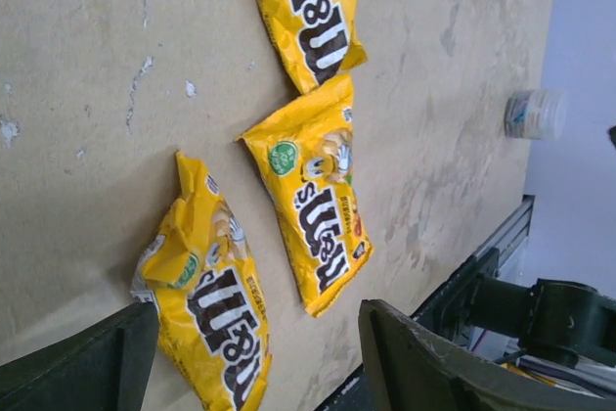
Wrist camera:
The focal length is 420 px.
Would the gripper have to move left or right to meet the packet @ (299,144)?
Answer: right
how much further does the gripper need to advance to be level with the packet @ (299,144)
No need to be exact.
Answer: 3 in
